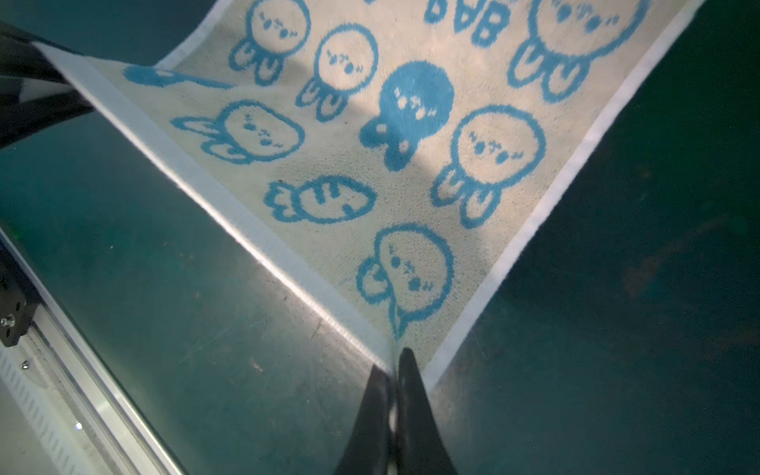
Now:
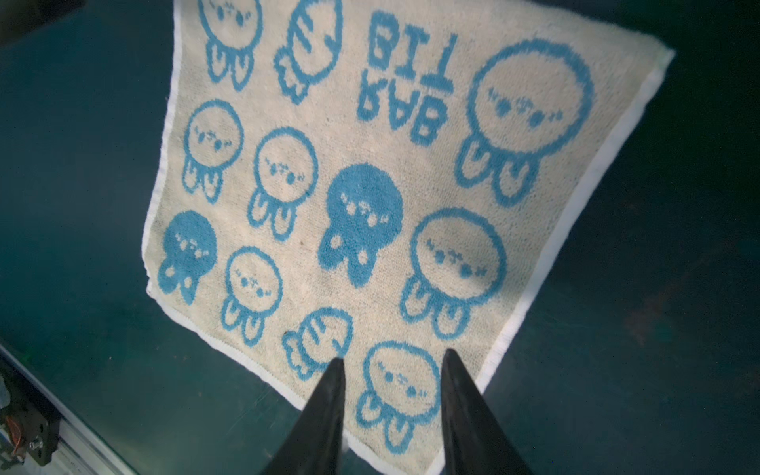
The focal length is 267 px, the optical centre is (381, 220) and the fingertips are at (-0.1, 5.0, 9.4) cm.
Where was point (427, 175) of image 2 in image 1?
[481, 74]
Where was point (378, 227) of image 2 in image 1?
[424, 119]
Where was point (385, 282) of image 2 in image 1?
[421, 168]
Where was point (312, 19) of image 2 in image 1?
out of view
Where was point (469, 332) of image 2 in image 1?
[497, 215]
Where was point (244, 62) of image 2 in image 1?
out of view
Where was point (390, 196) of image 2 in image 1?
[443, 91]
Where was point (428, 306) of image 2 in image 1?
[460, 192]
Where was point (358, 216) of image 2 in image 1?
[407, 109]
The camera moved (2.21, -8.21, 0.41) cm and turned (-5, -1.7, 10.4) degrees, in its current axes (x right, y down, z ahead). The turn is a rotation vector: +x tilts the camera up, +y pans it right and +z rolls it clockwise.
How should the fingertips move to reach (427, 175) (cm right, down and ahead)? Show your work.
Match in image 1: (481, 74)
Lens distortion: small
With the camera's turn undone = (481, 74) rotated by (5, 1.7, -10.4) degrees = (464, 23)
Disparity in y = 23 - 175 = -152 px
Pixels from centre = 23 - 220 = -197 px
Depth = (focal length * move down - pixels from centre * move ahead) / disparity = (267 * (-8.21) - (-197) * 0.41) / (-152) = (-2192.07 - (-80.77)) / (-152) = -2111.3 / (-152) = 13.9 cm
Right of the camera = (x - centre x) * depth / focal length = (427 - 381) * 13.9 / 267 = 2.4 cm
Down from the camera = (y - centre y) * depth / focal length = (175 - 220) * 13.9 / 267 = -2.3 cm
From the fingertips = (right, down, depth) - fingertips = (2.4, -2.3, 13.9) - (-0.1, 5.0, 9.4) = (2.5, -7.3, 4.5) cm
Between the fingers? no
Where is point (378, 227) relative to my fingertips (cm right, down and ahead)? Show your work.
Match in image 1: (424, 119)
Lens distortion: small
With the camera's turn undone = (424, 119) rotated by (5, 1.7, -10.4) degrees = (412, 84)
Disparity in y = 84 - 227 = -143 px
Pixels from centre = 84 - 220 = -136 px
Depth = (focal length * move down - pixels from centre * move ahead) / disparity = (267 * (-8.21) - (-136) * 0.41) / (-143) = (-2192.07 - (-55.76)) / (-143) = -2136.31 / (-143) = 14.9 cm
Right of the camera = (x - centre x) * depth / focal length = (378 - 381) * 14.9 / 267 = -0.2 cm
Down from the camera = (y - centre y) * depth / focal length = (227 - 220) * 14.9 / 267 = 0.4 cm
From the fingertips = (right, down, depth) - fingertips = (-0.2, 0.4, 14.9) - (-0.1, 5.0, 9.4) = (-0.1, -4.6, 5.5) cm
Between the fingers? no
